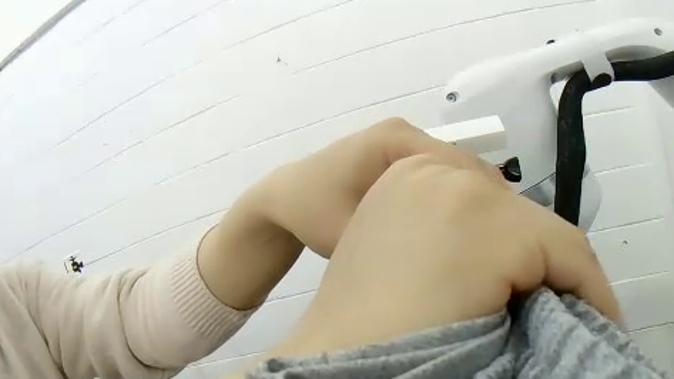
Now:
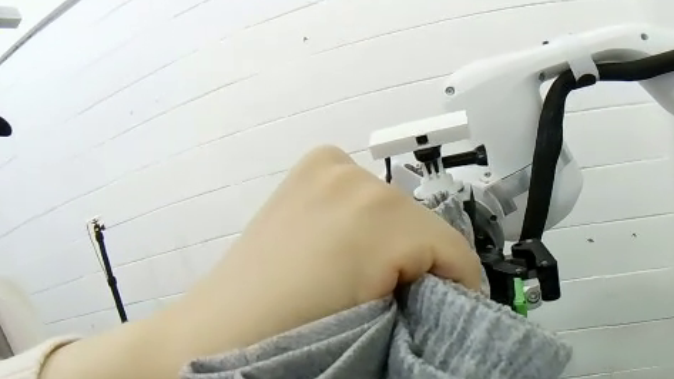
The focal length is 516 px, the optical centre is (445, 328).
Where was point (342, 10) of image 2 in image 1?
[315, 29]
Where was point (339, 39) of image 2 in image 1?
[314, 58]
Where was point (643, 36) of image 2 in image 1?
[657, 31]
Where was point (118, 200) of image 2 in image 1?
[96, 235]
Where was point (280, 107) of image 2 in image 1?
[256, 132]
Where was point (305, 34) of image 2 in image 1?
[279, 55]
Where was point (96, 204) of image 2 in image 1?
[73, 241]
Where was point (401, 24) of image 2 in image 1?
[376, 40]
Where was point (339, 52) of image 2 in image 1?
[314, 71]
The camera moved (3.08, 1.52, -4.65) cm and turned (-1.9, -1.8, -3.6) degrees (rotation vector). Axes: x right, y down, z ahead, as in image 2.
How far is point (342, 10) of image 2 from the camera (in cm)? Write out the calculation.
Match in image 1: (315, 29)
Lens distortion: too large to triangulate
Depth by eye ≈ 155.3 cm
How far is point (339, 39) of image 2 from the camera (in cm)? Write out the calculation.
Match in image 1: (314, 58)
Lens distortion: too large to triangulate
Depth by eye ≈ 159.3 cm
